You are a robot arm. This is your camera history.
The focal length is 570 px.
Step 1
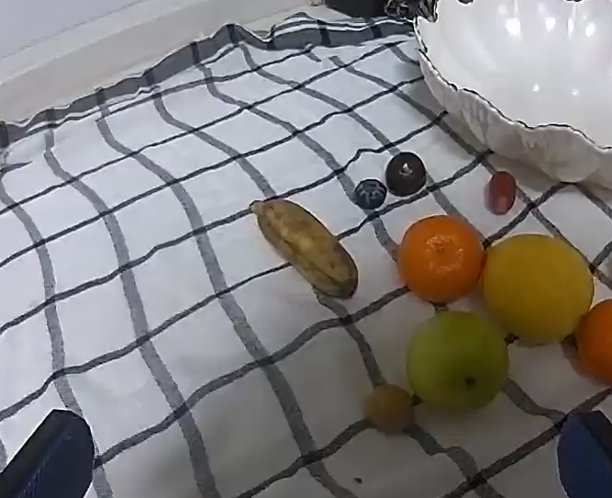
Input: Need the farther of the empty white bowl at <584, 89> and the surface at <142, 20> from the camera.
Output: surface at <142, 20>
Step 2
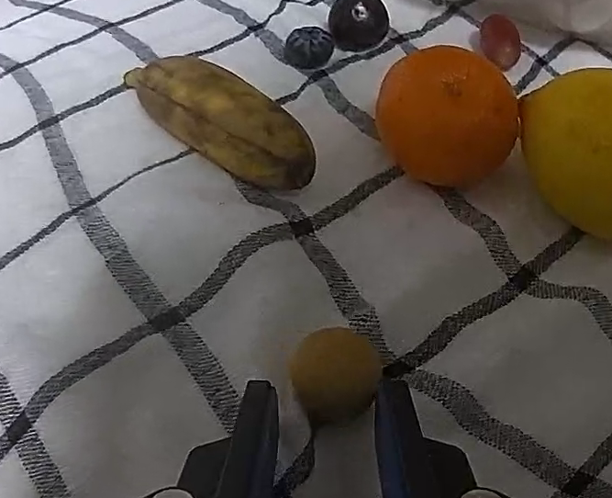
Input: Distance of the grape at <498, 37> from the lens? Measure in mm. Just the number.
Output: 236
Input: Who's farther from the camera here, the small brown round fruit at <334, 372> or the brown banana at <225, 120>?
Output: brown banana
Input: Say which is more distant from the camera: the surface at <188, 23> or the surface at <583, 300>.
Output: surface at <188, 23>
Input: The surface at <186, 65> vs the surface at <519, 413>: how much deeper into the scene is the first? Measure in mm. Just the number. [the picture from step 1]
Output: 281
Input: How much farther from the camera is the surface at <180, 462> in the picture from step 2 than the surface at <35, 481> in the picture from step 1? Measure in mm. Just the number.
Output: 49
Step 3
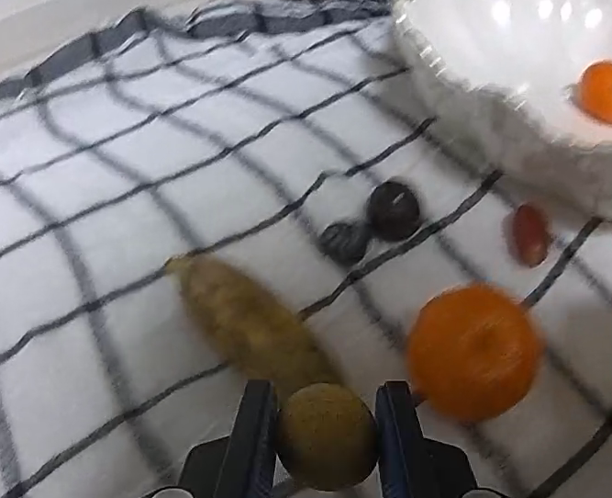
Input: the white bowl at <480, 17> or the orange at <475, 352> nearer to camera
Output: orange
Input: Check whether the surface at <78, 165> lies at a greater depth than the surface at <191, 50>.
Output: no
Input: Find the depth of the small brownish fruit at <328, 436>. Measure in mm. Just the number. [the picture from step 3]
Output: 108
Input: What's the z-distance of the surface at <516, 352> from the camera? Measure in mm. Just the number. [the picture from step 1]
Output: 286
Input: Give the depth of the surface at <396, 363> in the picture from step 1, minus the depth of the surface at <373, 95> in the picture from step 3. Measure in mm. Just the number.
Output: -70
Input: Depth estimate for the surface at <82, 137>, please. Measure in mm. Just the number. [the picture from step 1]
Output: 464
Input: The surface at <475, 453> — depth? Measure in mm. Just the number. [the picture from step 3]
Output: 188
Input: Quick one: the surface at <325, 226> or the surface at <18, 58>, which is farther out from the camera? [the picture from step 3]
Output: surface at <18, 58>
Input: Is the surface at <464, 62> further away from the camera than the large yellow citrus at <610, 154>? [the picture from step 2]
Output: yes
